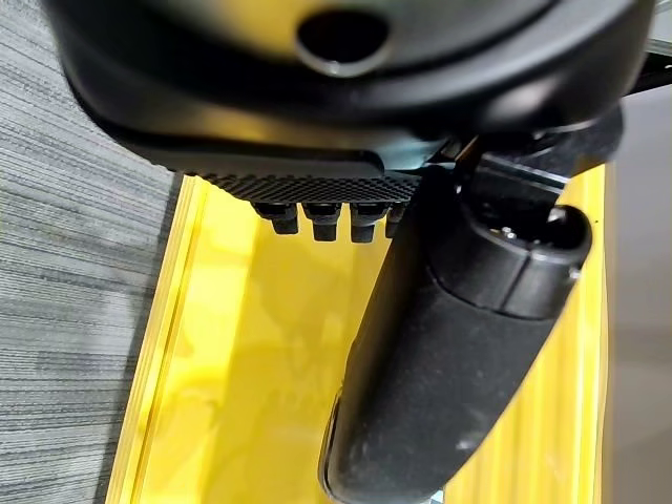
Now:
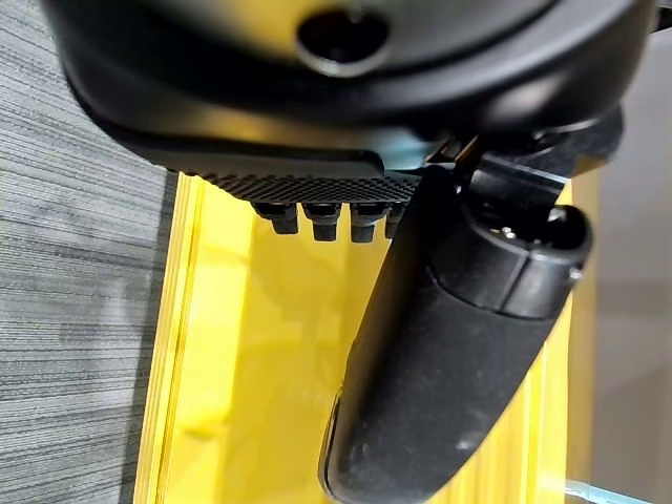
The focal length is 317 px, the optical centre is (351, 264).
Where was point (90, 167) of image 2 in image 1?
[88, 189]
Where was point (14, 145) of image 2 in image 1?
[9, 163]
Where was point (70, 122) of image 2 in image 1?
[72, 143]
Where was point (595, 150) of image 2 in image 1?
on the gripper
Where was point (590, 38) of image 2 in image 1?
on the gripper
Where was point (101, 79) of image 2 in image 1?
on the gripper
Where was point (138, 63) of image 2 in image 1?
on the gripper
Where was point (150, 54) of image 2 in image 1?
on the gripper
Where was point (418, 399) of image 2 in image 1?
on the gripper
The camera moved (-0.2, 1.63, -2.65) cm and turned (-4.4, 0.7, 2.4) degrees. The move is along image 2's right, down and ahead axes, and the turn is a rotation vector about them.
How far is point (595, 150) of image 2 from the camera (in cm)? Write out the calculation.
Same point in image 1: it moves with the camera, so can't triangulate
Estimated depth ~ 5.3 cm
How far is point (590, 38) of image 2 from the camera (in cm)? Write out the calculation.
Same point in image 1: it moves with the camera, so can't triangulate
Estimated depth ~ 3.9 cm
